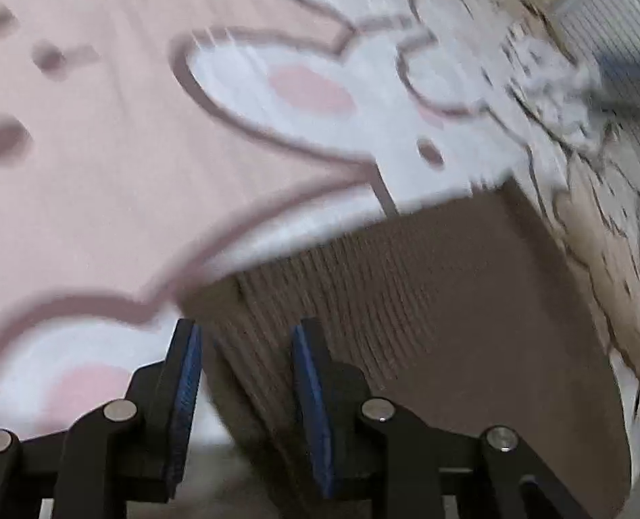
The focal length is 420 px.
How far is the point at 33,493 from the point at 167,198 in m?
0.124

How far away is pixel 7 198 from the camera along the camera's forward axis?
12.0 centimetres

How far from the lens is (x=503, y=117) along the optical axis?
14.80 inches

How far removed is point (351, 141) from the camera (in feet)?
0.761

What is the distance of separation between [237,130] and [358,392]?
5.62 inches

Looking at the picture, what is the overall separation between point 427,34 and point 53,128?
36.0 centimetres

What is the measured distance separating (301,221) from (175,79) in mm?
94

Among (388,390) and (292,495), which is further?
(388,390)

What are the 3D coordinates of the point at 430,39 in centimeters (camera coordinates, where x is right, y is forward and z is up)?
(12.0, 36.1, 21.3)

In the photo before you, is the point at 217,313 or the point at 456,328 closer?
the point at 217,313

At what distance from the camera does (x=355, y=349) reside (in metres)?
0.161

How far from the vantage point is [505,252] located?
0.789ft

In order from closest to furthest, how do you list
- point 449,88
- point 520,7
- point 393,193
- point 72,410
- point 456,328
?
1. point 72,410
2. point 456,328
3. point 393,193
4. point 449,88
5. point 520,7

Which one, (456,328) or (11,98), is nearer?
(11,98)

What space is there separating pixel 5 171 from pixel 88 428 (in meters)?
0.115

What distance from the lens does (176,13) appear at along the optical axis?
0.655ft

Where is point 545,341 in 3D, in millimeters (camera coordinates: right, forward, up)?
(144, 231, -53)

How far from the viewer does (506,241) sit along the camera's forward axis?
0.807 feet

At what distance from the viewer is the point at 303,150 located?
0.686 ft

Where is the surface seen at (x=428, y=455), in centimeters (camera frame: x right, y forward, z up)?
(2.2, 7.0, -3.7)

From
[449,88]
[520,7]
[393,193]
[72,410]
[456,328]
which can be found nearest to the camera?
[72,410]

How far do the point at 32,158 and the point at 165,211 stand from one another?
0.060 m

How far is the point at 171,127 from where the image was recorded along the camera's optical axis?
0.172m
